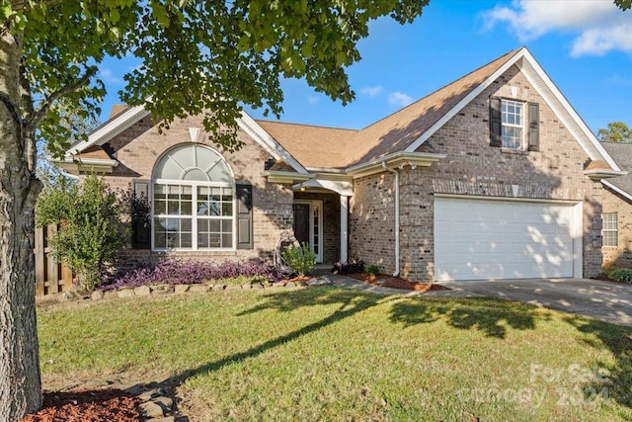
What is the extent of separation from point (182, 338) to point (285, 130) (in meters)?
11.9

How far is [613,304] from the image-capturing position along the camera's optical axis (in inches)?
321

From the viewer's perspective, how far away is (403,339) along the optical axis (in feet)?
18.4

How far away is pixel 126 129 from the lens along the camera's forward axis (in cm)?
1004

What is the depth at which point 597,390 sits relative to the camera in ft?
13.6

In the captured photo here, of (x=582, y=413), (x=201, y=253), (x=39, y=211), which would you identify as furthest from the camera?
(x=201, y=253)

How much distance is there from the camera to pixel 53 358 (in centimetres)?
492

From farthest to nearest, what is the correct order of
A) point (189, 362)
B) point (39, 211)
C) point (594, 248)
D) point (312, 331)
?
point (594, 248), point (39, 211), point (312, 331), point (189, 362)

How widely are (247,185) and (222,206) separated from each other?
926mm

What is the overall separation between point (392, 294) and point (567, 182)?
771 cm

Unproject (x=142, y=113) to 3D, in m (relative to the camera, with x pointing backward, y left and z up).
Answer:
(-10.07, 4.58, 2.58)

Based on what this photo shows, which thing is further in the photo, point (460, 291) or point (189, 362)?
point (460, 291)

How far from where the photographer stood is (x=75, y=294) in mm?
8352

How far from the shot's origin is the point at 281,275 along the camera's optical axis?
1070cm

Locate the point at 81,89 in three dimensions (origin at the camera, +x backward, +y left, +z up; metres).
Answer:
(-4.82, 2.96, 1.54)

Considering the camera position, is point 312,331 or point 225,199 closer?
point 312,331

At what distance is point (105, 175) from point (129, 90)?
503 centimetres

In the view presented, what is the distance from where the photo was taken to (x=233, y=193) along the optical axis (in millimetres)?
10984

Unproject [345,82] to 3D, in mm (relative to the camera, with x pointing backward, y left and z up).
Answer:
(-4891, -374, 1646)

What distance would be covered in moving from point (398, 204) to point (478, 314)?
449 cm

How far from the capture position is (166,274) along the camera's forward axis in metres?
9.45

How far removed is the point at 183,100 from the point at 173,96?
0.18 meters

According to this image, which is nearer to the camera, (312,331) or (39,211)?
(312,331)
